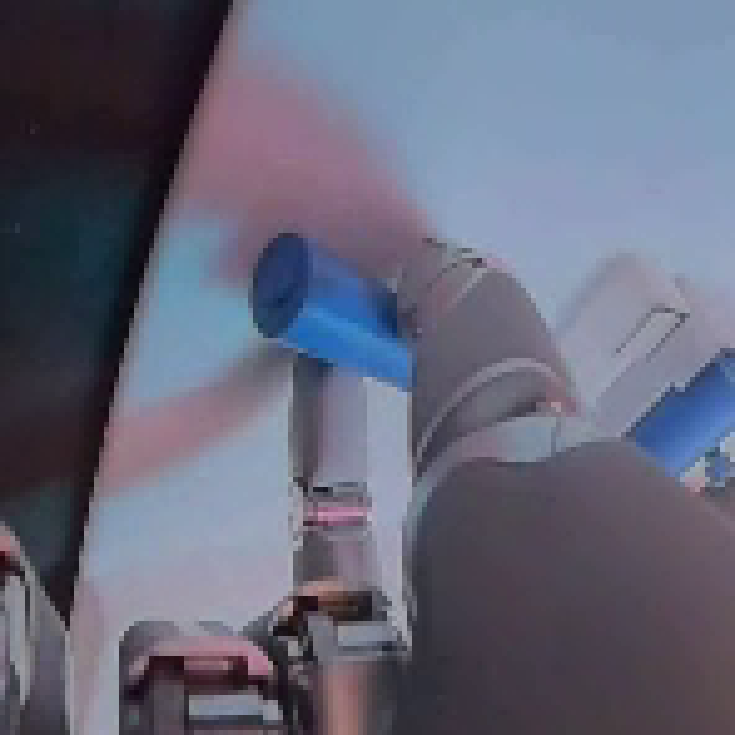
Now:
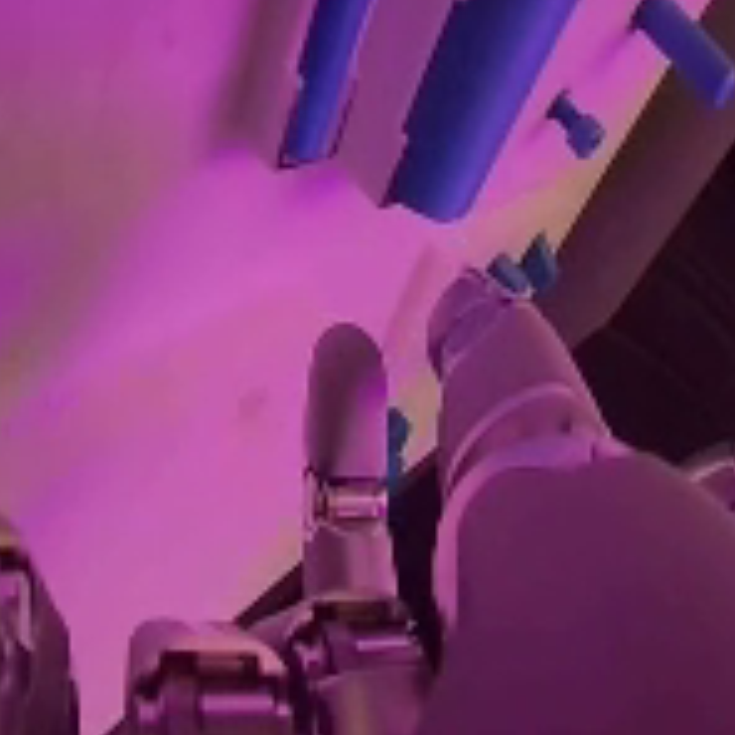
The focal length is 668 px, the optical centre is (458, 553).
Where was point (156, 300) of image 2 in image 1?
[399, 500]
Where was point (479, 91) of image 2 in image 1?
[664, 454]
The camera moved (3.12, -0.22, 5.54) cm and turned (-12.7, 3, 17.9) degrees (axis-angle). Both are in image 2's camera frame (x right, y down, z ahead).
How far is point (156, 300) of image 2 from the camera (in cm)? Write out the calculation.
In image 1: (399, 500)
Lens distortion: too large to triangulate
Depth by eye ≈ 14.1 cm
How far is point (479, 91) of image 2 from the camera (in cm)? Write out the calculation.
In image 1: (664, 454)
Lens distortion: too large to triangulate
Depth by eye ≈ 13.3 cm
